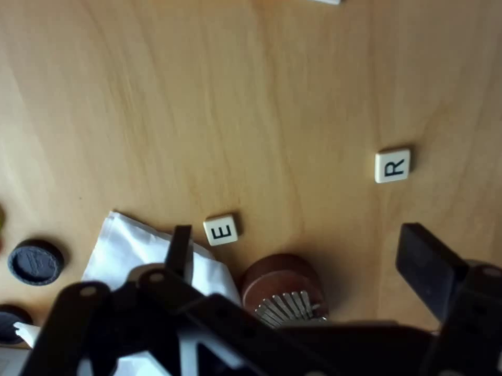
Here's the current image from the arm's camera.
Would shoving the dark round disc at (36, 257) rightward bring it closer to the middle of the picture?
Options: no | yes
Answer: yes
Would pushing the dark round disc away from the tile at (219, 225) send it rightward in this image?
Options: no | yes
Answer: no
